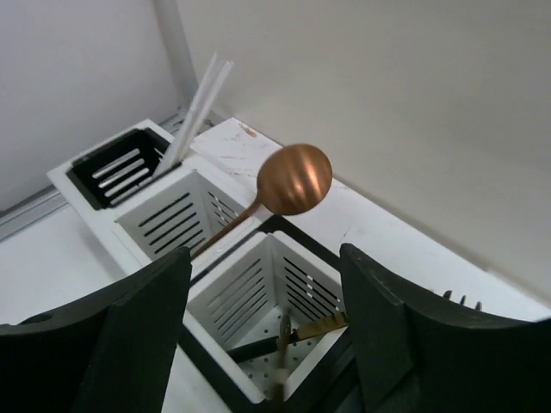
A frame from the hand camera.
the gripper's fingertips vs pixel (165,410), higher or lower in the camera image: higher
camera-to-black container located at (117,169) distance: 33.4 centimeters
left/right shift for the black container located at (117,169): 15.2 centimeters to the left
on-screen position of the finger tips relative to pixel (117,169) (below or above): below
